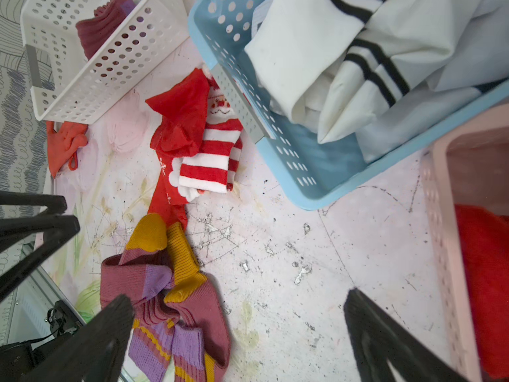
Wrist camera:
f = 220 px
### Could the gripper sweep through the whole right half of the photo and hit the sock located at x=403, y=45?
yes

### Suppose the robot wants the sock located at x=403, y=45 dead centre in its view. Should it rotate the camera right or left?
right

